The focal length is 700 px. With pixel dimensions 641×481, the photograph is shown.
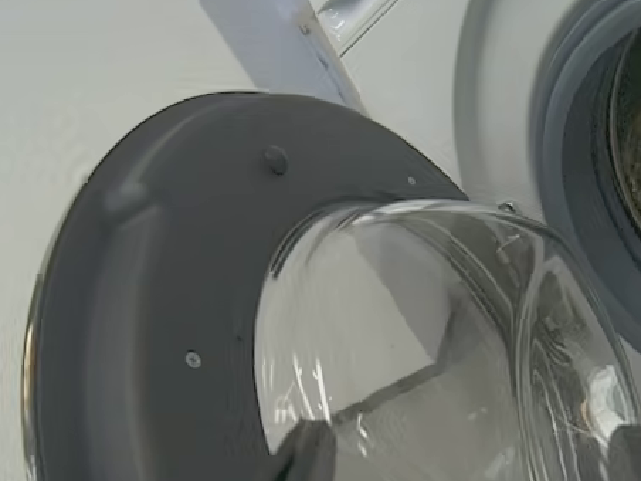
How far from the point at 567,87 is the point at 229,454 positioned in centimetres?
32.1

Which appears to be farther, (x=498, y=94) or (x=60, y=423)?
(x=498, y=94)

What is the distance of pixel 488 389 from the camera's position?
13.38 inches

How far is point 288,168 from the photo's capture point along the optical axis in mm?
369

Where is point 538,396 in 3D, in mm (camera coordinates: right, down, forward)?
(109, 79, 342)

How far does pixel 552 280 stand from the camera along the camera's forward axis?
371 mm

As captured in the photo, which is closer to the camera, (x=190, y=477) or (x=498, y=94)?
(x=190, y=477)

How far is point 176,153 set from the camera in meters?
0.332

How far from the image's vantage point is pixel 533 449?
33.3 centimetres

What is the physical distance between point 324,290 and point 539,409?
12.5cm

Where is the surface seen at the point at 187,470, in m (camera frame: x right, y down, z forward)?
(-0.051, 0.089, 0.276)

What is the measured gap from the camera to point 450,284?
0.357m

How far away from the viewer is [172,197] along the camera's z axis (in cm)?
32.1

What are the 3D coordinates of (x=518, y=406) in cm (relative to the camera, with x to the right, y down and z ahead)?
(9.8, 8.3, 34.0)

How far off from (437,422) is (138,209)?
0.163m

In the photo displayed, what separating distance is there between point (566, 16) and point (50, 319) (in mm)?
333

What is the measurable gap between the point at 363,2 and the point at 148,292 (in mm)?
363

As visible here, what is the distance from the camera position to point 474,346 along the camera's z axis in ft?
1.142

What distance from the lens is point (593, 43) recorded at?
1.375 ft

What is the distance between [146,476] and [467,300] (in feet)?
0.575
